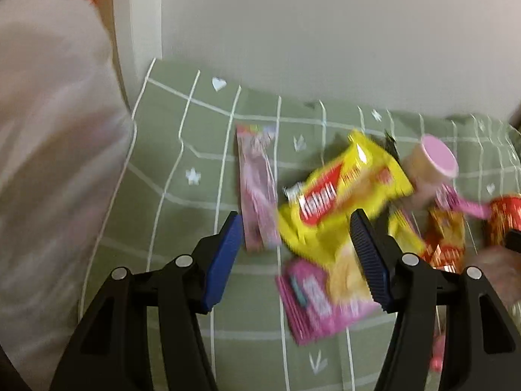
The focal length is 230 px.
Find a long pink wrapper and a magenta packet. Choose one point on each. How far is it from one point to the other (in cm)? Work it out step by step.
Long pink wrapper: pixel (255, 184), depth ~ 19.1 cm
Magenta packet: pixel (319, 304), depth ~ 14.2 cm
Gap in the image plane ~ 9.6 cm
Depth gap = 19.1 - 14.2 = 4.9 cm
Total distance = sqrt(gap in the image plane**2 + depth gap**2) = sqrt(9.6**2 + 4.9**2) = 10.8 cm
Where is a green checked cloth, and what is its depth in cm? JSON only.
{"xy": [185, 184], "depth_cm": 17.7}
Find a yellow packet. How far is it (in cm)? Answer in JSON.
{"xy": [346, 198], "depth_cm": 19.1}
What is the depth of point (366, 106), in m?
0.273
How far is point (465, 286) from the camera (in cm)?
5.4
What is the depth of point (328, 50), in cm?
21.5
